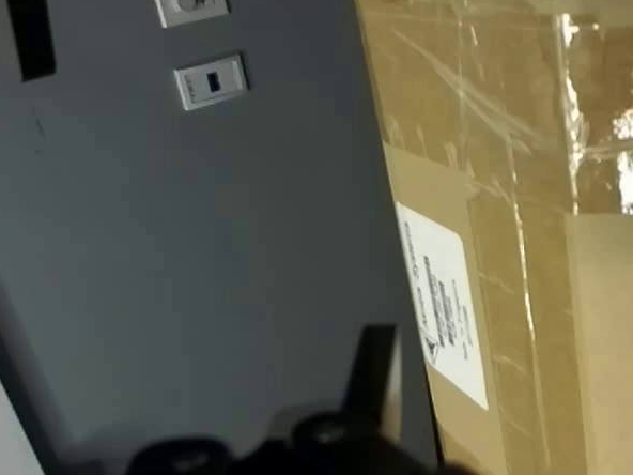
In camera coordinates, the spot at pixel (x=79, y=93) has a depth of 4.3 feet.
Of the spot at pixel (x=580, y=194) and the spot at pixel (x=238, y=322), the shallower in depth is the spot at pixel (x=580, y=194).
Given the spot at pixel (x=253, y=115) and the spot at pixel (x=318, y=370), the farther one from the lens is the spot at pixel (x=318, y=370).
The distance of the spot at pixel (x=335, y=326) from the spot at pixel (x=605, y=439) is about 4.9 feet.
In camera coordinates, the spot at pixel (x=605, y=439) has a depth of 0.7 feet.
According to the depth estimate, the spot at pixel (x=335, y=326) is 5.5 feet from the camera.
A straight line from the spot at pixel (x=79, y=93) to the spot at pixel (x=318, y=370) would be 2.4 feet long.
